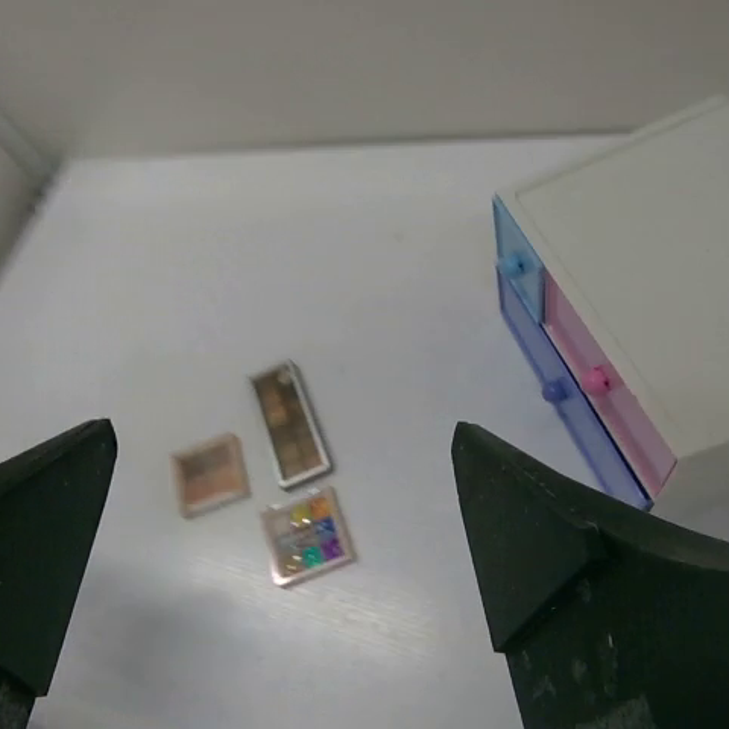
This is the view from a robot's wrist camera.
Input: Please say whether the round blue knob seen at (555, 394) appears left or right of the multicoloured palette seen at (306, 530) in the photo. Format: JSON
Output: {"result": "right"}
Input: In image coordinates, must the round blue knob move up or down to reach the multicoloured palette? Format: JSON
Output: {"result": "down"}
